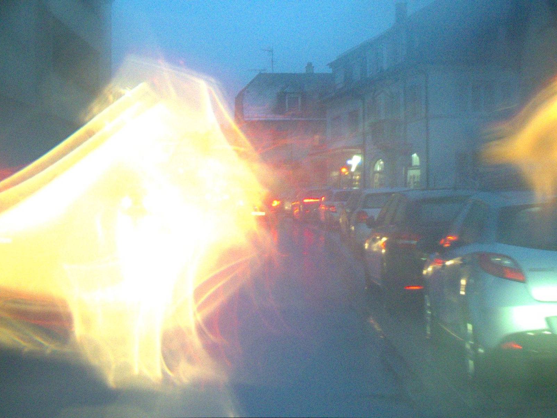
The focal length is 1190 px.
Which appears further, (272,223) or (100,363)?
(272,223)

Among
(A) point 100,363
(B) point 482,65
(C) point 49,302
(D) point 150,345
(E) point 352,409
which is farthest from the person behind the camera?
(B) point 482,65

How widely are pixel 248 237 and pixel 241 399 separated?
123 feet

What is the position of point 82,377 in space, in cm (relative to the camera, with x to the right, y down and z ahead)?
(-162, 138, 987)

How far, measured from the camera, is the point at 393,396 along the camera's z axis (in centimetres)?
905

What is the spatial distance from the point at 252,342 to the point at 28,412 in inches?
158

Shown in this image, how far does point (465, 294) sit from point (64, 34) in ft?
95.9

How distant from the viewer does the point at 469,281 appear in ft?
28.7

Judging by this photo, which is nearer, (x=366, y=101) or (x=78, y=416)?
(x=78, y=416)

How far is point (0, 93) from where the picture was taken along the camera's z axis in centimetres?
2833

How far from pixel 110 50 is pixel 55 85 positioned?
15.8m

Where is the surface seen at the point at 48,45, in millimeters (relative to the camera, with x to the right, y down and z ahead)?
(-6964, -4896, 35928)

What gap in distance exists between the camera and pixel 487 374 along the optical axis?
878 centimetres

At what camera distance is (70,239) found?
27317mm

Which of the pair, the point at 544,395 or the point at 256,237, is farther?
the point at 256,237

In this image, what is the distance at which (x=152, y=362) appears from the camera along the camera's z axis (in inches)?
417

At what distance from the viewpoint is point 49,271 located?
90.0 ft

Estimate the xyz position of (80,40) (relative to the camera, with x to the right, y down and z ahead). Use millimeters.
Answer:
(-6871, -5799, 41215)

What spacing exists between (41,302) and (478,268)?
20.0 metres

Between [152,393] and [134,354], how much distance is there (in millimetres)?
1932

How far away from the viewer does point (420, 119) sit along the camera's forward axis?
6029 cm

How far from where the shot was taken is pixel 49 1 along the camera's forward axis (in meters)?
36.0

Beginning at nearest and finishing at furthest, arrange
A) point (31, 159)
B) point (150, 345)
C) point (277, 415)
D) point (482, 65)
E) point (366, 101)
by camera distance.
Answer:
point (277, 415) < point (150, 345) < point (31, 159) < point (482, 65) < point (366, 101)
